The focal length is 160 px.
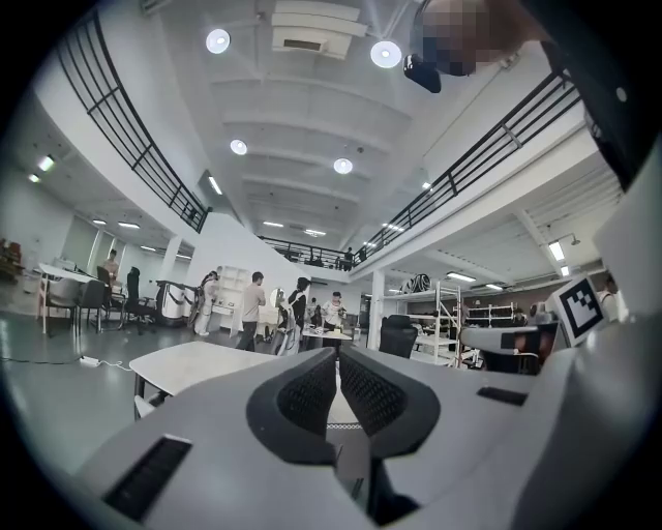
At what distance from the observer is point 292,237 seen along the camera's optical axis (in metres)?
9.740

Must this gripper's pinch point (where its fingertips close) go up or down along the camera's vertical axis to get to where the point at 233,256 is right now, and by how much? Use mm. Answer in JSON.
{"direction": "up", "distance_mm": 398}

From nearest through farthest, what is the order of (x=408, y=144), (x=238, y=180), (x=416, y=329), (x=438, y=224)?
(x=416, y=329) < (x=438, y=224) < (x=408, y=144) < (x=238, y=180)

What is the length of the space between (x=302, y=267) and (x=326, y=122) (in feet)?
16.253

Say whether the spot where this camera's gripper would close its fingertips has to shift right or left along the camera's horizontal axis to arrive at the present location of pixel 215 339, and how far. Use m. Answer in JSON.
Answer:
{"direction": "left", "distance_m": 2.728}

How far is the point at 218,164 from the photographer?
13.574ft

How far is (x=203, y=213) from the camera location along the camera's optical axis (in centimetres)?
424.7

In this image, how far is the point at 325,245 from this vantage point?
1006.4cm

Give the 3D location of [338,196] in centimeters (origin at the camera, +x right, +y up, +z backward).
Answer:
(16.0, 315.2, -649.5)

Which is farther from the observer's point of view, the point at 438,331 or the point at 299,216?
the point at 299,216

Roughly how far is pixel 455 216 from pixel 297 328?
2909 millimetres

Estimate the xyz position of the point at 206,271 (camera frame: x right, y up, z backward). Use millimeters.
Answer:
(-3796, -118, -3838)

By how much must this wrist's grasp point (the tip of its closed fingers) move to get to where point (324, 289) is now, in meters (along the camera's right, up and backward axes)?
(-0.471, -0.875, -6.498)

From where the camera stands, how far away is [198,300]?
2.865 m

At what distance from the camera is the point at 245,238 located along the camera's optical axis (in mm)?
4403

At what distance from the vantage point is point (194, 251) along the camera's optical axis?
3.898 m

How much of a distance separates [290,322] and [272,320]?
7.439ft

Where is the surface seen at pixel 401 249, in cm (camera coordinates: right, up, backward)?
(145.9, 38.8, -324.6)

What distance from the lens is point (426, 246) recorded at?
8.472 feet

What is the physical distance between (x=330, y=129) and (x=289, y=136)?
1365 millimetres

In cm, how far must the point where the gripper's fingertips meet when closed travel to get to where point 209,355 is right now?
107.5

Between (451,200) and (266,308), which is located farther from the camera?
(266,308)

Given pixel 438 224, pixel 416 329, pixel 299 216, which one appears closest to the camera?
pixel 416 329

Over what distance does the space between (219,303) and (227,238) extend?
2.003m

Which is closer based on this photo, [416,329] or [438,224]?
[416,329]

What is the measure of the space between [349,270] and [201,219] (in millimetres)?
6045

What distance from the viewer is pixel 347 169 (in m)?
3.884
